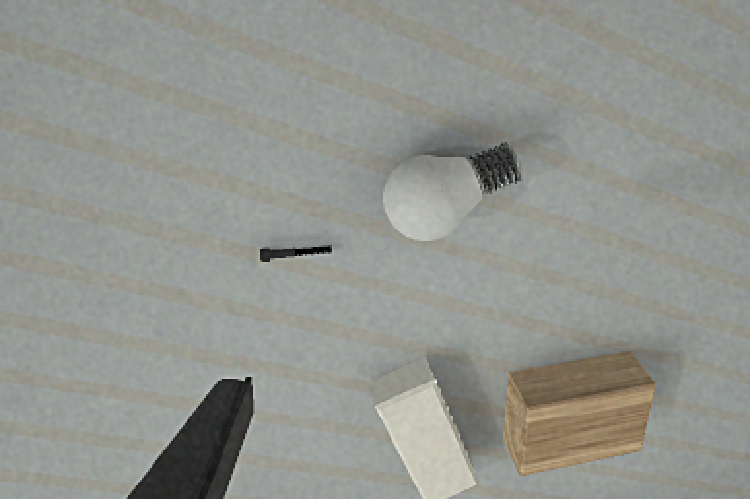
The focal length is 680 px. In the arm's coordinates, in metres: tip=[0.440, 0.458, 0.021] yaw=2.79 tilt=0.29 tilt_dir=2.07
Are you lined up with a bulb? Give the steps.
Bulb: pixel (445, 189)
Going straight down, the gripper lands at: (403, 134)
Offset right in the picture: about 0.008 m
Offset up in the picture: about -0.009 m
Picture right, in the arm's axes = (cos(yaw), sin(yaw)) = (cos(2.79), sin(2.79)) = (-0.939, 0.344)
Picture up, in the arm's axes = (-sin(yaw), cos(yaw)) = (-0.344, -0.939)
Move = offset right * picture right + offset up * picture up = 0.008 * (-0.939, 0.344) + (-0.009) * (-0.344, -0.939) = (-0.004, 0.011) m
New position = tip + move = (0.440, 0.458) + (-0.004, 0.011) = (0.436, 0.469) m
Distance to move = sqrt((-0.004)^2 + 0.011^2) = 0.012 m
Lined up (within 0.02 m)? 0.012 < 0.02, so yes
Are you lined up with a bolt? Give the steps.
Bolt: pixel (292, 253)
Going straight down, the gripper lands at: (403, 134)
Offset right in the picture: about -0.038 m
Offset up in the picture: about -0.036 m
Picture right, in the arm's axes = (cos(yaw), sin(yaw)) = (cos(2.79), sin(2.79)) = (-0.939, 0.344)
Picture up, in the arm's axes = (-sin(yaw), cos(yaw)) = (-0.344, -0.939)
Move = offset right * picture right + offset up * picture up = -0.038 * (-0.939, 0.344) + (-0.036) * (-0.344, -0.939) = (0.048, 0.021) m
New position = tip + move = (0.440, 0.458) + (0.048, 0.021) = (0.488, 0.479) m
Distance to move = sqrt(0.048^2 + 0.021^2) = 0.052 m
Lined up (within 0.02 m)? 0.052 >= 0.02, so no
